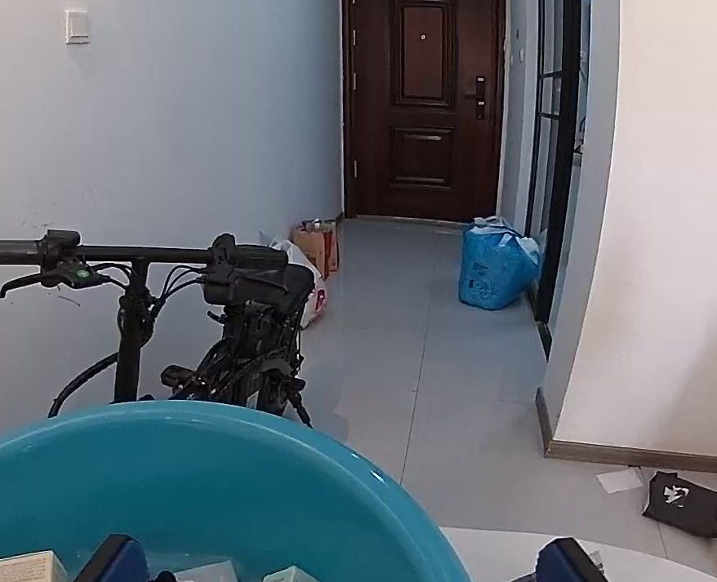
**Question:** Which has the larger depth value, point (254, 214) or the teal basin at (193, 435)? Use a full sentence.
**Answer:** From the camera's viewpoint, the farther of point (254, 214) and the teal basin at (193, 435) is point (254, 214).

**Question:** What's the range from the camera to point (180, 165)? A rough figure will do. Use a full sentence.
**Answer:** Point (180, 165) appears at a camera distance of 1.6 metres.

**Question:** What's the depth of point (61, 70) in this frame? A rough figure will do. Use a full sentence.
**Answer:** Measured from the camera, point (61, 70) is 1.0 metres away.

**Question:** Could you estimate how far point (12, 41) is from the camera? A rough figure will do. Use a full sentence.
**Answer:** Point (12, 41) is at a depth of 0.8 metres.

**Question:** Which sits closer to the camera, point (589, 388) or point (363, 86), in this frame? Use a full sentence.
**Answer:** Of point (363, 86) and point (589, 388), the one nearer the lens is point (589, 388).

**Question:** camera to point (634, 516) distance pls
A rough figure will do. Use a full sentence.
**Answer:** As far as I can tell, point (634, 516) is 1.2 metres from the camera.

